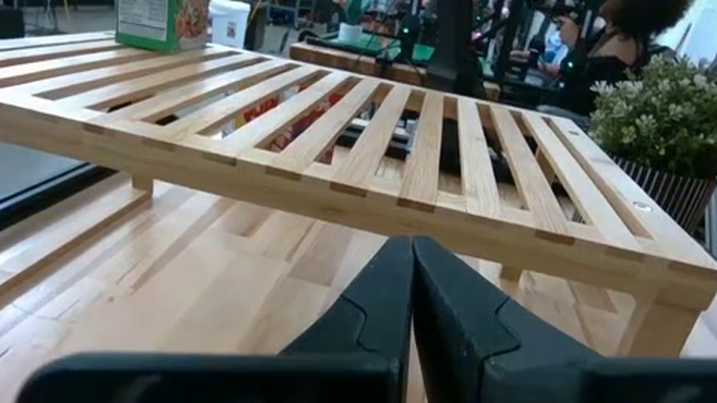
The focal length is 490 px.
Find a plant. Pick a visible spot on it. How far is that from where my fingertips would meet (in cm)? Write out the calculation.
Where the fingertips would meet: pixel (416, 259), depth ≈ 11.0 cm
Plant: pixel (672, 117), depth ≈ 51.5 cm
Ahead = object depth - fingertip depth = 51.5 - 11.0 = 40.5 cm
Right of the fingertips ≈ 31.2 cm
Down from the fingertips ≈ -8.0 cm
Straight-line distance = √(ahead² + right² + down²) = √(40.5² + 31.2² + (-8.0)²) = 51.7 cm
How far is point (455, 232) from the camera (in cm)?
19.4
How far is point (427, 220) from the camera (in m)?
0.19
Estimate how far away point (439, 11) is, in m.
0.66
